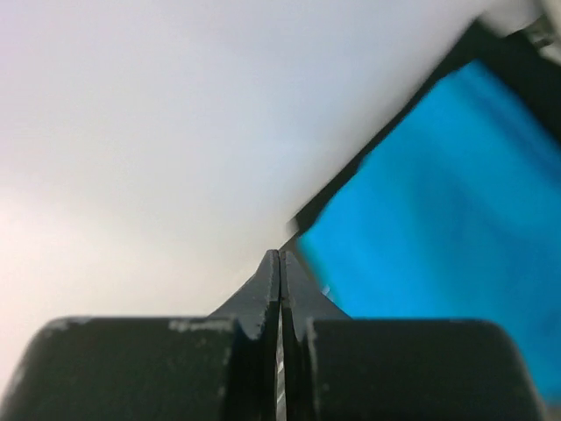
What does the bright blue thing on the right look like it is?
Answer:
Probably a folded cloth
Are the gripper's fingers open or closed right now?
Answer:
Closed, or very nearly so
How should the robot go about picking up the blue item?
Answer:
Open the fingers first, then gently pinch an edge or corner and lift it slowly.
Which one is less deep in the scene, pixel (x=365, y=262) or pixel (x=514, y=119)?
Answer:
pixel (x=514, y=119)
